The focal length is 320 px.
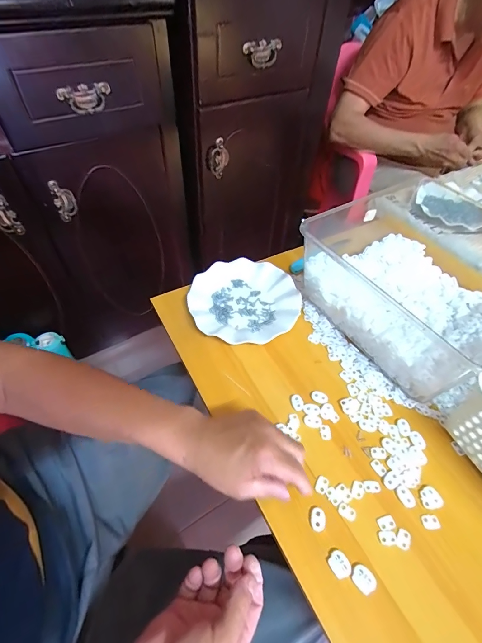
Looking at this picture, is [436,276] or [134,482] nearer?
[134,482]

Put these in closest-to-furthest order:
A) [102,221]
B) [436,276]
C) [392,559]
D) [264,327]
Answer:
[392,559], [264,327], [436,276], [102,221]

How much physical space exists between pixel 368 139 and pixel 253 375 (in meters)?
0.86

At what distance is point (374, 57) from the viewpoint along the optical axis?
0.85 m

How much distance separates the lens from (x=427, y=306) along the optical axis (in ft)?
1.78

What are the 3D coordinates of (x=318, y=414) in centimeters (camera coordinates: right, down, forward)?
(10.4, 12.5, 43.5)

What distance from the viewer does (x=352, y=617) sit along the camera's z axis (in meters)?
0.31

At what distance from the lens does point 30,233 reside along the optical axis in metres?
0.71

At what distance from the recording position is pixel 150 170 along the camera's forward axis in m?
0.73

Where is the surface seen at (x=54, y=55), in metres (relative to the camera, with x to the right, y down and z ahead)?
(-0.294, -0.418, 0.508)

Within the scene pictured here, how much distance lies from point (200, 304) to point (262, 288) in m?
0.12

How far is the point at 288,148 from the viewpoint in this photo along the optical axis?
0.81 m

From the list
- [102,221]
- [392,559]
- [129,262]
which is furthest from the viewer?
[129,262]

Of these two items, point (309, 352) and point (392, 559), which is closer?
point (392, 559)

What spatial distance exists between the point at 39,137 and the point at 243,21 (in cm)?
42.6

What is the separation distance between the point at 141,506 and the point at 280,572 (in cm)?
23.2

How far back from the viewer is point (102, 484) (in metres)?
0.47

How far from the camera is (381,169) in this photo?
0.95 metres

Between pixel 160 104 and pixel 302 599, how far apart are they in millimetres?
821

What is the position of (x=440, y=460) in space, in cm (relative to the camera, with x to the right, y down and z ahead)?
(25.2, 17.6, 40.8)

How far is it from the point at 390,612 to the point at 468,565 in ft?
0.33

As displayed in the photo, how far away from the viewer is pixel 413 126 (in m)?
0.95

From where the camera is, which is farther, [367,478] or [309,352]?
[309,352]
